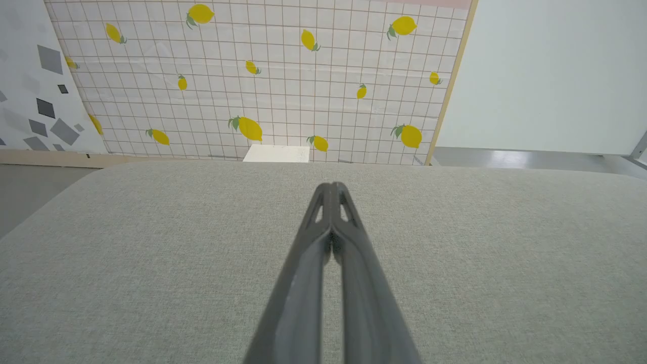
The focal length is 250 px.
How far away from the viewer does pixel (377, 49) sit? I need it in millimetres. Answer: 763 millimetres
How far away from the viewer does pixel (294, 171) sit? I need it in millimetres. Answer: 396 millimetres
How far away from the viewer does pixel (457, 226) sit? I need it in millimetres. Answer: 294 millimetres
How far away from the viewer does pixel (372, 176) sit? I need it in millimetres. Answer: 394 millimetres
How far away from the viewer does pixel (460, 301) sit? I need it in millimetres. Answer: 214 millimetres
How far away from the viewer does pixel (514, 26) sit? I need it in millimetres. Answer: 880 millimetres
